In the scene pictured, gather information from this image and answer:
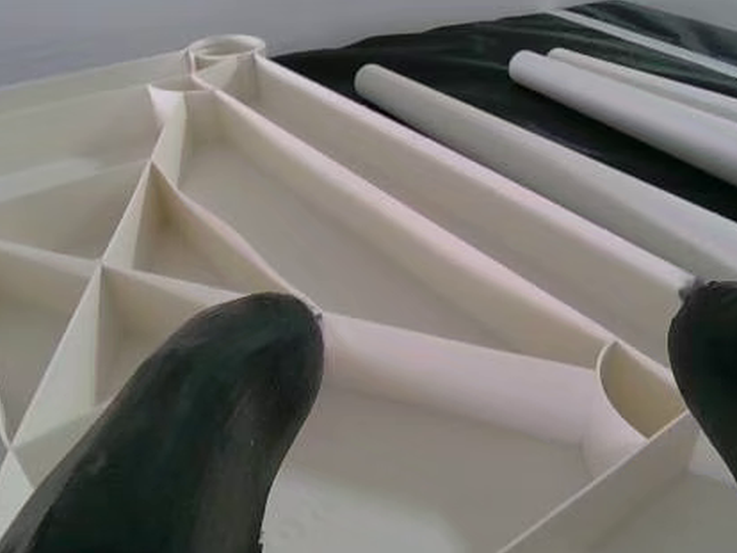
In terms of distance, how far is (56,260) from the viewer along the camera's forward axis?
10.12 inches

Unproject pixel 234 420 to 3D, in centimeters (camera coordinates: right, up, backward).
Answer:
(-1.3, -1.4, -7.2)

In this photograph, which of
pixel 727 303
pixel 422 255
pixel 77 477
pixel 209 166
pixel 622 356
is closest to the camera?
pixel 77 477

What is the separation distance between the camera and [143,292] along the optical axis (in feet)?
0.79

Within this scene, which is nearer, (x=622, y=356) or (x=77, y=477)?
(x=77, y=477)

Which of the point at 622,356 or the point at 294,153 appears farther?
the point at 294,153

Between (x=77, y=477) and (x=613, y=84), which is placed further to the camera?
(x=613, y=84)

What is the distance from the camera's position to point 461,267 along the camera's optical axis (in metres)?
0.27

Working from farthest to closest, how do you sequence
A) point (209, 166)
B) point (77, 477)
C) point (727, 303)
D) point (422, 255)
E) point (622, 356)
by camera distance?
point (209, 166)
point (422, 255)
point (622, 356)
point (727, 303)
point (77, 477)

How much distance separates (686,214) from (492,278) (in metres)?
0.10

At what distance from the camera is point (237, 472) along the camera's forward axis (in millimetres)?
72

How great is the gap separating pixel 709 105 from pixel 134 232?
32.5 centimetres

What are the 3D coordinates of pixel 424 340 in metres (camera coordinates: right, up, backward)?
(0.017, -0.019, -0.217)

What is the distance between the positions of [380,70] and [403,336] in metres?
0.28

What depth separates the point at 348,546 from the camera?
18.6 cm

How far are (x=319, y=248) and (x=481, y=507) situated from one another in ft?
0.48

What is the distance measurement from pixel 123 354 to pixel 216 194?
12.8 cm

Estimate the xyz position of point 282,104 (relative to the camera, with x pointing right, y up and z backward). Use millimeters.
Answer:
(-49, 99, -419)

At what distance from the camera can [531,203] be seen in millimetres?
292

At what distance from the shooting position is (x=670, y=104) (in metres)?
0.41

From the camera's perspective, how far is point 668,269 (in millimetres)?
250

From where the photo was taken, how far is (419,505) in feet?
0.64
